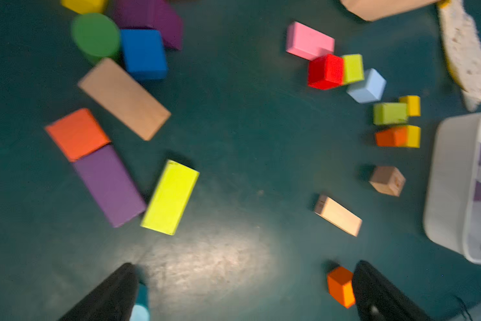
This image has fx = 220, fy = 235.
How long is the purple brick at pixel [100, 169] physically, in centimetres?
about 6.0cm

